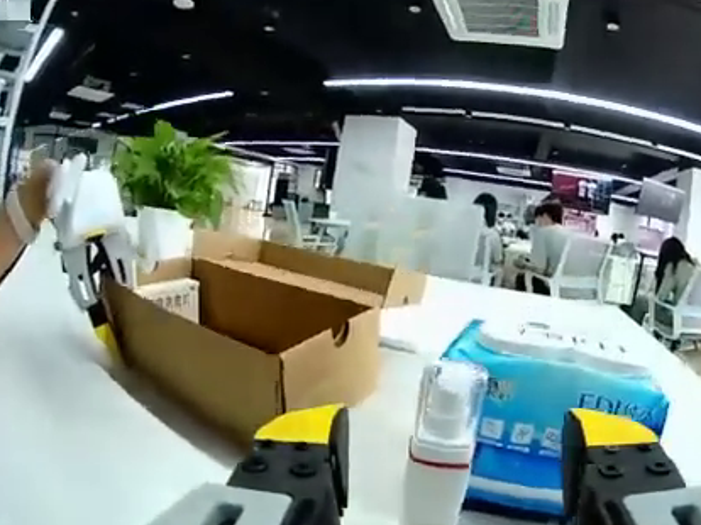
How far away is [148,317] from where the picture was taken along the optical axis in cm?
28.6

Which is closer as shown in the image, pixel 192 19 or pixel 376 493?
pixel 376 493

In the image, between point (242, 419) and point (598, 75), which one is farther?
point (598, 75)

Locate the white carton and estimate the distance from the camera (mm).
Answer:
(171, 298), 411 mm

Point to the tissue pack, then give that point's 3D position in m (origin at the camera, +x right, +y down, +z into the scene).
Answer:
[561, 398], at (0.110, 0.076, 0.158)

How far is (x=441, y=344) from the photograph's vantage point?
501 mm

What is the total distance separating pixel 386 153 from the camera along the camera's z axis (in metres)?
4.663

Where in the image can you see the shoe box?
(244,337)

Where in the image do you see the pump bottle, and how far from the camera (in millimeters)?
(436, 458), 135 millimeters

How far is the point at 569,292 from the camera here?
87.67 inches

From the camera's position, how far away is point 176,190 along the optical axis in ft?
2.525

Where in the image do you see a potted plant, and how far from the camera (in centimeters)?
(176, 178), 77.0 centimeters

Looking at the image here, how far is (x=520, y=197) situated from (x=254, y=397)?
15.449ft

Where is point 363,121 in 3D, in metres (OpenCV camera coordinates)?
(0.110, -1.964, 4.724)

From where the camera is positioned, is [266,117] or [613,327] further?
[266,117]

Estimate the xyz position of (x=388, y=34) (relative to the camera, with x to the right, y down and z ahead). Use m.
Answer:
(0.232, -2.100, 2.812)

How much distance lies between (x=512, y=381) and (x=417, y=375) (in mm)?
242

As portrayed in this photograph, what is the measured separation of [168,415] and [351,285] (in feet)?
1.095

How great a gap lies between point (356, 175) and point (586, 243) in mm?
3314

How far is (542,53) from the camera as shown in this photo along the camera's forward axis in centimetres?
241.7

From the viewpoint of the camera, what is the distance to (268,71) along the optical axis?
13.250ft

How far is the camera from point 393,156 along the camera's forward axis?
182.21 inches
